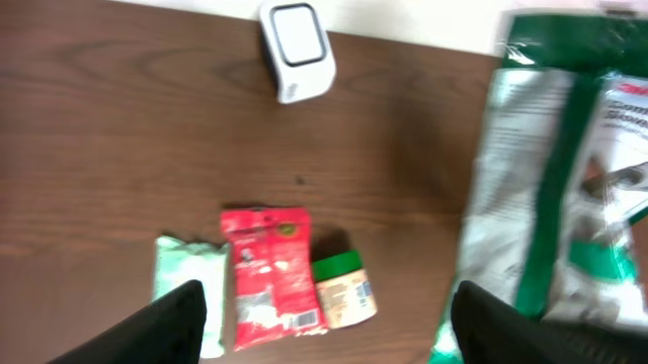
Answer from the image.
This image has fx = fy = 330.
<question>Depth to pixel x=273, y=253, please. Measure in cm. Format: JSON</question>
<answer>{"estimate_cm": 40.6}</answer>
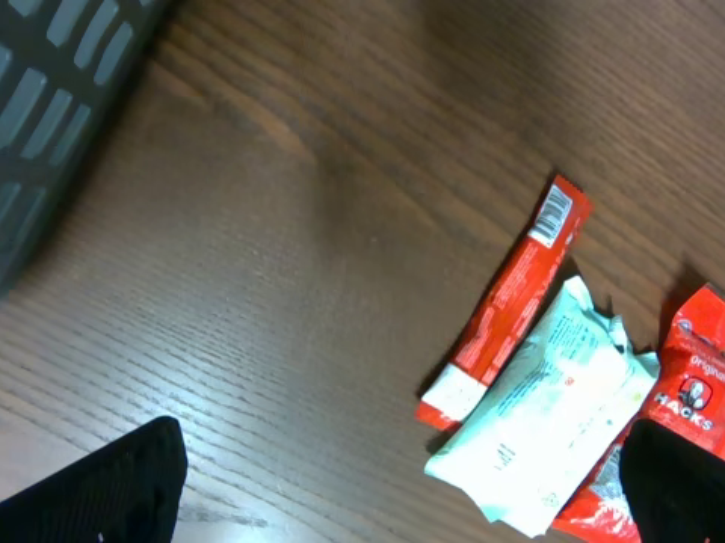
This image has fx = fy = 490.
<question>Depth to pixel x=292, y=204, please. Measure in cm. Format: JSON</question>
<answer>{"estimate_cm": 25.8}</answer>
